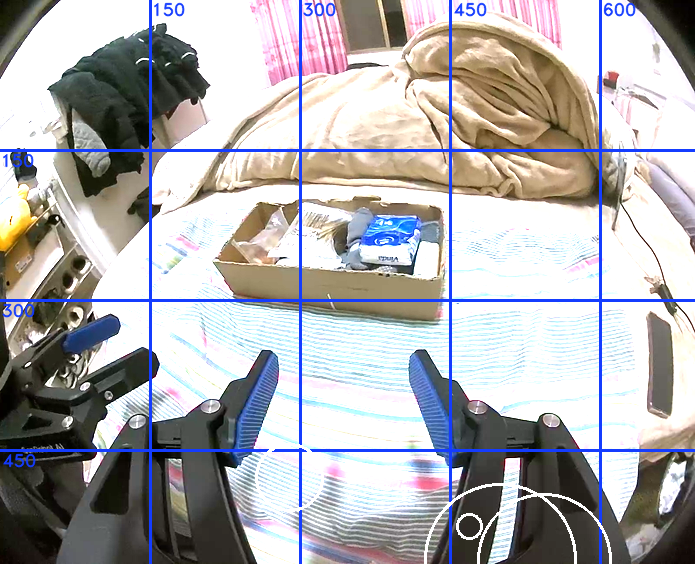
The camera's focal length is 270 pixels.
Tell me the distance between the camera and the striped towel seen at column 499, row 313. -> 239 mm
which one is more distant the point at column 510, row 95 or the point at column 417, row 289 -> the point at column 510, row 95
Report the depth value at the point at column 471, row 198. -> 459 mm
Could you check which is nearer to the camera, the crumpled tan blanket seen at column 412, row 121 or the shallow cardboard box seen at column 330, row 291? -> the shallow cardboard box
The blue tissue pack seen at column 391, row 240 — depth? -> 268 mm
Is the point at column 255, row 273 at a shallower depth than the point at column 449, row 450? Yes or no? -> no
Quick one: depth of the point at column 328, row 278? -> 250 mm
